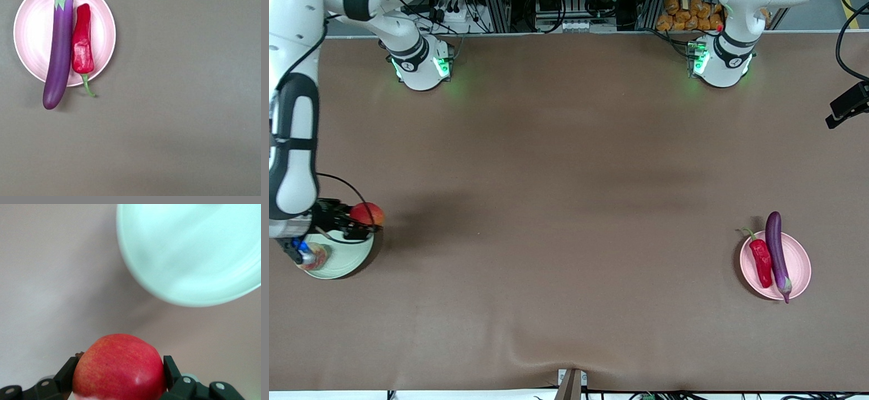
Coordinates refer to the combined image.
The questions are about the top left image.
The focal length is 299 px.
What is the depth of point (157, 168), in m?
0.646
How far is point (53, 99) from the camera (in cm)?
55.5
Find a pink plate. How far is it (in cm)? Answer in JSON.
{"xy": [29, 28], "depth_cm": 58.9}
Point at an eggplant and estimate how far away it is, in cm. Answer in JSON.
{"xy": [59, 52], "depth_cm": 54.6}
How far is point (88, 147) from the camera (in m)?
0.637
